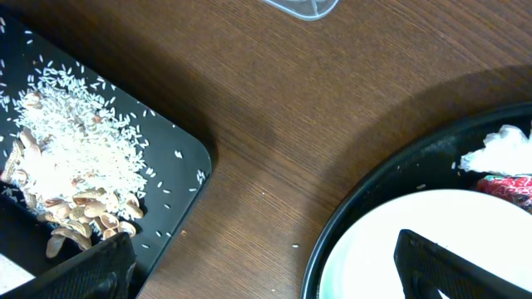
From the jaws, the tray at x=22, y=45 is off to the left as seen in the photo.
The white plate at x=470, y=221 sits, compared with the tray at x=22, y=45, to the right in the photo.
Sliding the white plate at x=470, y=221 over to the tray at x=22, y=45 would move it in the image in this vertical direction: up.
